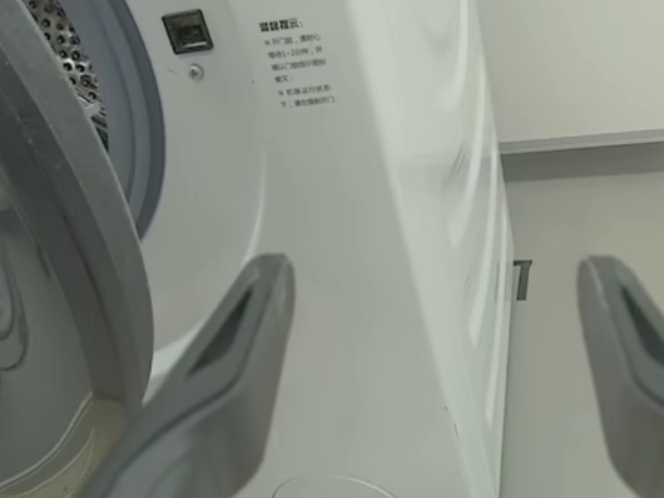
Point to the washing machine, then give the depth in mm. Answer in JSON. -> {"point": [378, 124], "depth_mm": 350}
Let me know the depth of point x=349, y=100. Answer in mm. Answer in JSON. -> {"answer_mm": 348}
